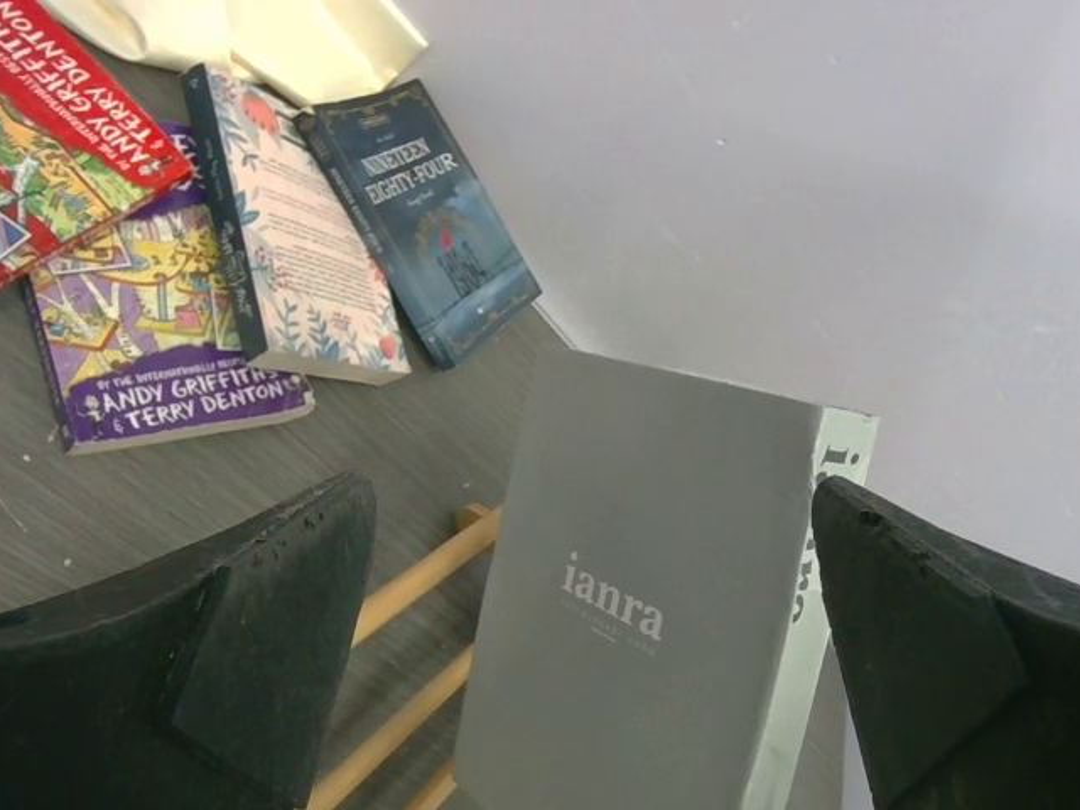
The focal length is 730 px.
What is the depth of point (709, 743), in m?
0.27
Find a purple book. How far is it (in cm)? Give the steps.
Location: (154, 383)
Opposite edges: (94, 243), (196, 434)
Size in the image = sqrt((196 - 94)^2 + (434 - 243)^2) = 217 px
Real size ≈ 11.7 cm
Distance from the camera = focal length * real size / size in the image = 730 * 11.7 / 217 = 39.4 cm
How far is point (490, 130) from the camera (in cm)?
62.8
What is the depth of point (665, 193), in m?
0.62
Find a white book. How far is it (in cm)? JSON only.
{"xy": [650, 642], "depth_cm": 28.7}
